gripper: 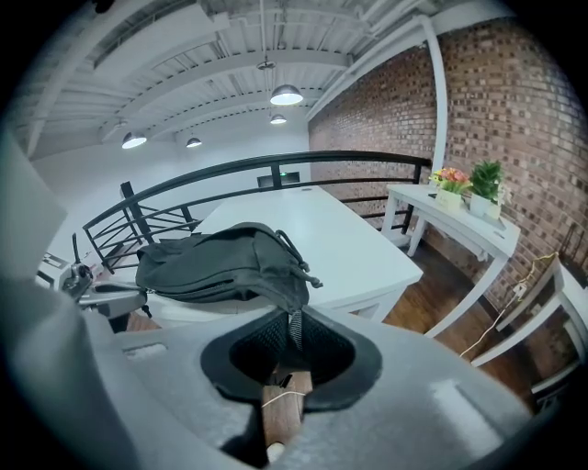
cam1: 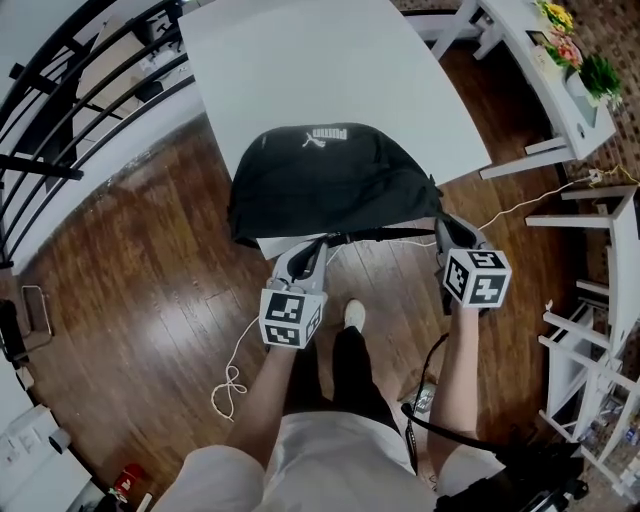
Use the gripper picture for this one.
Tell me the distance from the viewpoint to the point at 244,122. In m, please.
The depth is 4.35 m.

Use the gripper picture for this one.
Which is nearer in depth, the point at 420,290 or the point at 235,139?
the point at 420,290

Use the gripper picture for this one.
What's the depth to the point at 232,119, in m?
4.18 m.

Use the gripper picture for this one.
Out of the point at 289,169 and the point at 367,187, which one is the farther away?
That's the point at 289,169.

